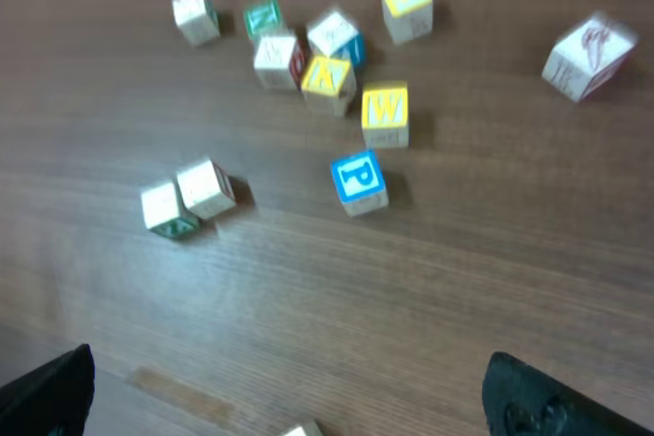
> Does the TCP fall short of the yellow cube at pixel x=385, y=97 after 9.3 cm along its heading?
Yes
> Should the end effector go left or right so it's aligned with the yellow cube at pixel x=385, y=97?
Right
